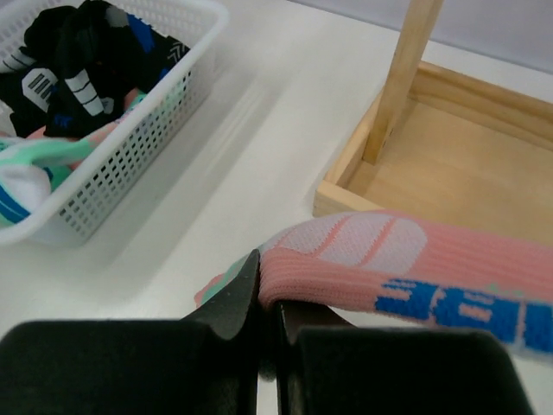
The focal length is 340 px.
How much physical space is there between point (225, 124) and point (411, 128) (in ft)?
0.778

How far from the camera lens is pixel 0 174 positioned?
0.267m

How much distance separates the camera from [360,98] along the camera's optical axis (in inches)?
18.05

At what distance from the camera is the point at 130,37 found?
383 mm

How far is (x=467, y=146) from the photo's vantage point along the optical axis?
40.5 cm

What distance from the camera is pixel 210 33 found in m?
0.367

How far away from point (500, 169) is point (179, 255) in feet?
1.224

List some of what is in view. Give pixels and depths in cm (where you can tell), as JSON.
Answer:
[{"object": "wooden tray", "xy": [449, 164], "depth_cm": 39.2}, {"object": "basket", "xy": [147, 147], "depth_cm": 37.7}, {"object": "pink sock", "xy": [389, 255]}]

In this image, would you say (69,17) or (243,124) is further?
(243,124)

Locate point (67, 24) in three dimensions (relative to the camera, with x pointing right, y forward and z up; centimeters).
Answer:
(-21.1, 33.8, 18.8)

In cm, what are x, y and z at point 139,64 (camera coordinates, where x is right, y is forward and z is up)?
(-16.1, 39.4, 17.1)

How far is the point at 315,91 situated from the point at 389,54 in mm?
139

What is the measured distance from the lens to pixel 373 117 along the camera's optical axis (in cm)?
36.8

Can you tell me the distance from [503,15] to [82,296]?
643mm

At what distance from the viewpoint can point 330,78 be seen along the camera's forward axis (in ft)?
1.577

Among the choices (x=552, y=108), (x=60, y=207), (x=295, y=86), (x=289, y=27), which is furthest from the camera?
(x=289, y=27)

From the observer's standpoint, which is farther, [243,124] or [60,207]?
[243,124]

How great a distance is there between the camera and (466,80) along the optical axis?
0.394m
